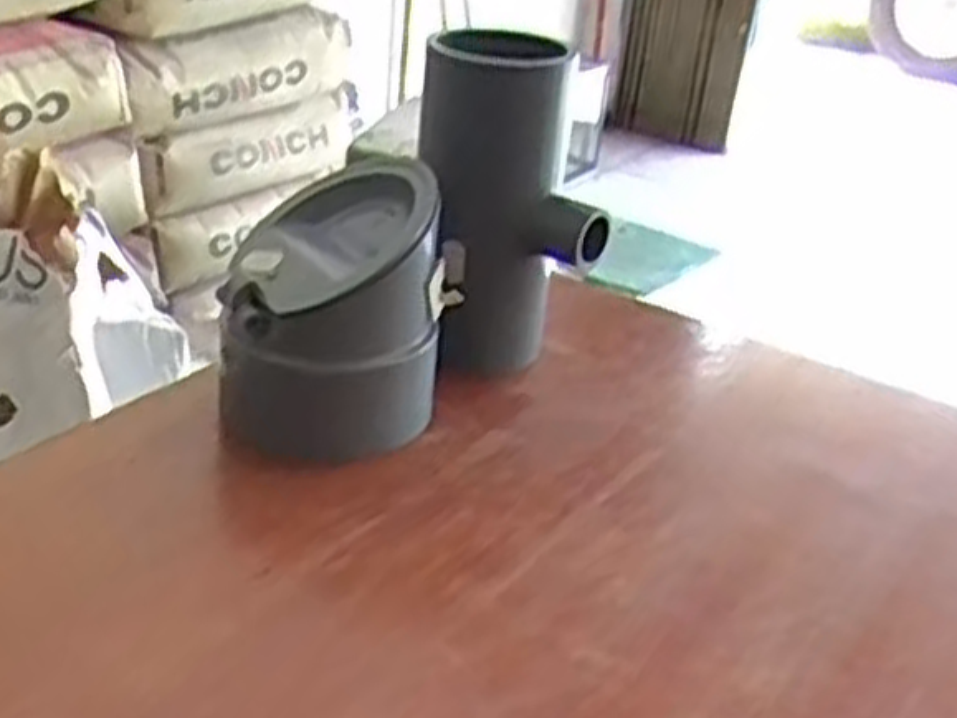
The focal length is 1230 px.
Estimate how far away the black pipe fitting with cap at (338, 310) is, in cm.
54.0
